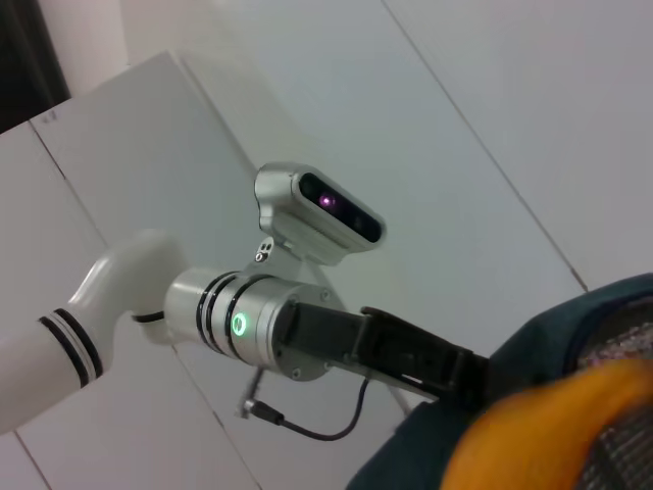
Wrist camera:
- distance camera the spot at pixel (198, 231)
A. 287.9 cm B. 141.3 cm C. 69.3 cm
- B
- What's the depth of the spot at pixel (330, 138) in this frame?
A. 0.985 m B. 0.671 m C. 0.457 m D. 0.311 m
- A
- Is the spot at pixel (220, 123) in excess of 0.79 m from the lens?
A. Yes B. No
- A
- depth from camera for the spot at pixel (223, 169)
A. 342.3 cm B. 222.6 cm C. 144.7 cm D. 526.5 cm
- C
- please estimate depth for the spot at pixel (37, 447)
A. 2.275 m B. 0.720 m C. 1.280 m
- C
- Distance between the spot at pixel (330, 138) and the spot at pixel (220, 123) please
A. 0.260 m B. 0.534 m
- B
